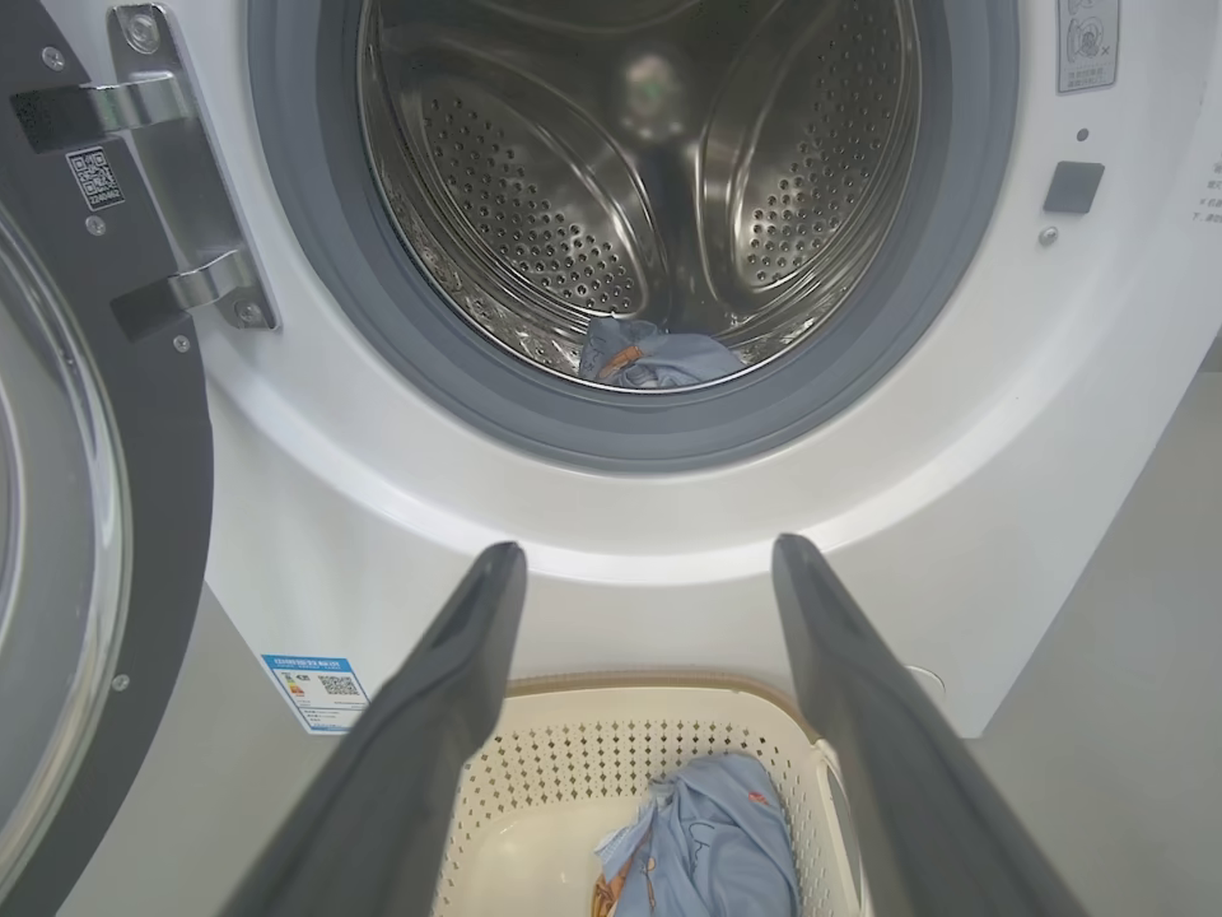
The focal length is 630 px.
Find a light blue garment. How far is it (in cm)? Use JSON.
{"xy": [709, 829], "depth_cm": 40.0}
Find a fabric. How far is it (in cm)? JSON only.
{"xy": [658, 364], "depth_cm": 47.0}
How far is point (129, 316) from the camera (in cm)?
24.7
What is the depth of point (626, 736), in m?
0.470
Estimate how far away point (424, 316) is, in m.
0.342
